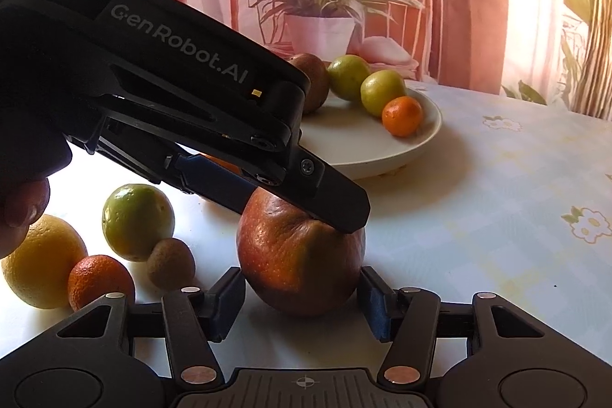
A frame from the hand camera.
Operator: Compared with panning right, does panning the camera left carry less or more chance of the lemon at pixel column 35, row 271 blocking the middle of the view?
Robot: more
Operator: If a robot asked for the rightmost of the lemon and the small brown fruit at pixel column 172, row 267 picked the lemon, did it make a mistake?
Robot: yes
